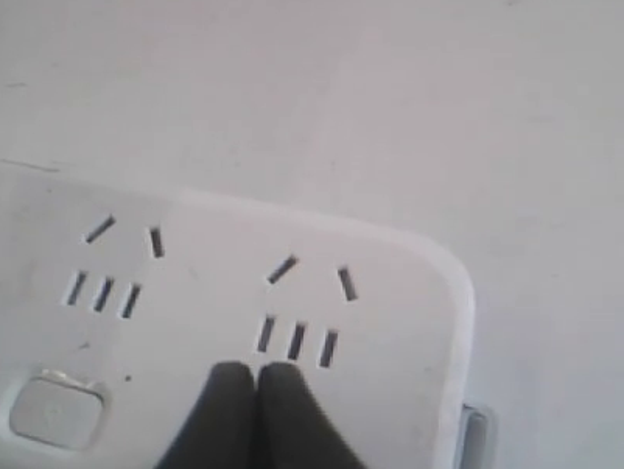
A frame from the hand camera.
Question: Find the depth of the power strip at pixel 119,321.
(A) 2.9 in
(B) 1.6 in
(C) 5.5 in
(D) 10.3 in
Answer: C

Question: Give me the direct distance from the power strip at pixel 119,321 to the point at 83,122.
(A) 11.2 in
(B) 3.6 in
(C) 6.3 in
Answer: B

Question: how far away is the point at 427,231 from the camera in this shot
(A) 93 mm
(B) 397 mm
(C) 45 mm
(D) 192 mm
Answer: D

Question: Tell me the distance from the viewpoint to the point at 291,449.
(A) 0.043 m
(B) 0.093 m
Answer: B

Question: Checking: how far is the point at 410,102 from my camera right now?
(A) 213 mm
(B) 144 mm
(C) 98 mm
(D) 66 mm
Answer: A

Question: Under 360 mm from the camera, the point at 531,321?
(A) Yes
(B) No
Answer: A

